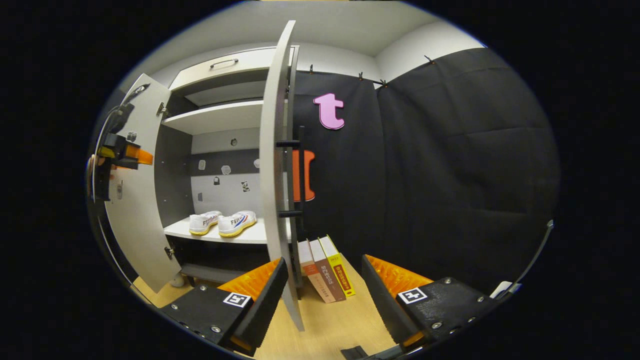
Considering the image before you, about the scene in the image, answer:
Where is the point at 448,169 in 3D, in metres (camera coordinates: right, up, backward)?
(0.645, 0.082, -0.618)

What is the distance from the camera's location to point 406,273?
0.097 meters

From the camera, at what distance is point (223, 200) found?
2.223 feet

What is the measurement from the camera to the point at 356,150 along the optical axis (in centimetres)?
89.8

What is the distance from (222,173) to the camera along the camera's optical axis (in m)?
0.674

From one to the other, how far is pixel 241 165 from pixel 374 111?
0.894 metres

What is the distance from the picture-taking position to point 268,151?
0.180 metres

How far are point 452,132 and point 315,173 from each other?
78.3 centimetres

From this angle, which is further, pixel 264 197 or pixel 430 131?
pixel 430 131

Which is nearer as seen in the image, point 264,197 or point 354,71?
point 264,197

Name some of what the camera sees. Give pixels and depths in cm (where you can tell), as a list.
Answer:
- wood floor [325,325]
- black cloth wall [450,164]: 60.7 cm

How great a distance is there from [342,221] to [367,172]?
0.355 meters

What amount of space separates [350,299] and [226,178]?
0.802 metres

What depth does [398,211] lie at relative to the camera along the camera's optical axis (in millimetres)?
924

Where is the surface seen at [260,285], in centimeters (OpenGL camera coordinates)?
(-4.7, -8.9, -9.4)

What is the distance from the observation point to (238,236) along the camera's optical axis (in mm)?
476

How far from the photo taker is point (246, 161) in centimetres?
70.2
